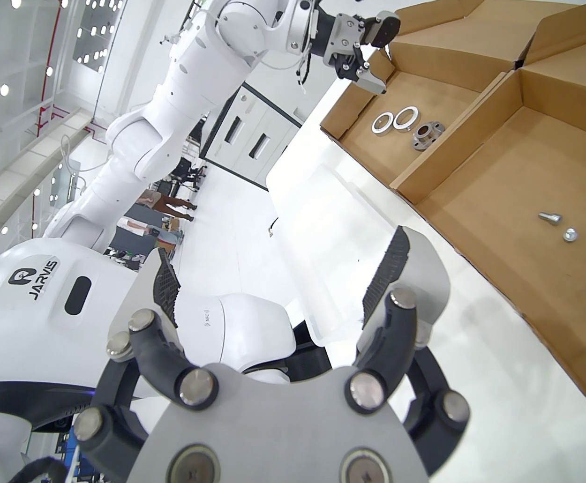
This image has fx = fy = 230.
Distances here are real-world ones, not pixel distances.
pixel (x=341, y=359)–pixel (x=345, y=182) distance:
0.373 m
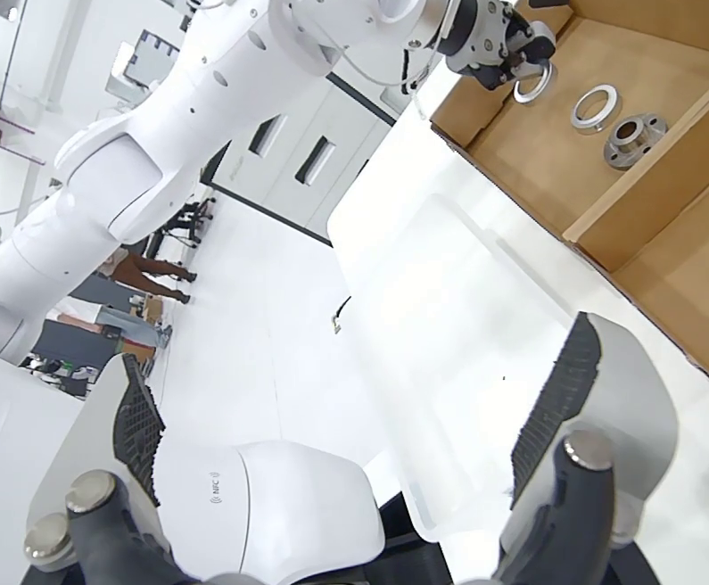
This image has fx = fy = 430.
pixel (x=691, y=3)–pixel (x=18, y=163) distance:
7.082 m
